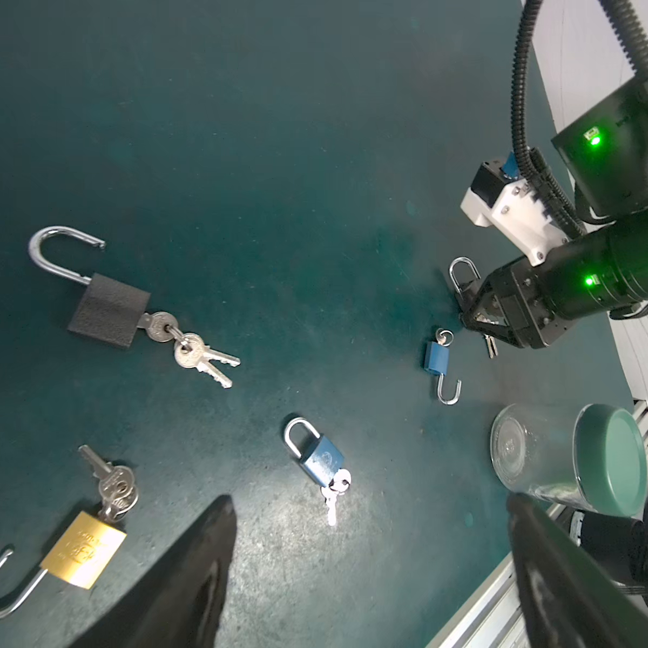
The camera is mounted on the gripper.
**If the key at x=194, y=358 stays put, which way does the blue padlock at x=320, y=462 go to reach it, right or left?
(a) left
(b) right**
a

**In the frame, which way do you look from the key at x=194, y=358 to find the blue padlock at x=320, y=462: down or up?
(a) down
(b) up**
a

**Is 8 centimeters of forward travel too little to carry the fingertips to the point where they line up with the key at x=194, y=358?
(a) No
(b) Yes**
b

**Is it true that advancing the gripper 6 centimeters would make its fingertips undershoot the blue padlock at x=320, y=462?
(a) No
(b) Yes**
b

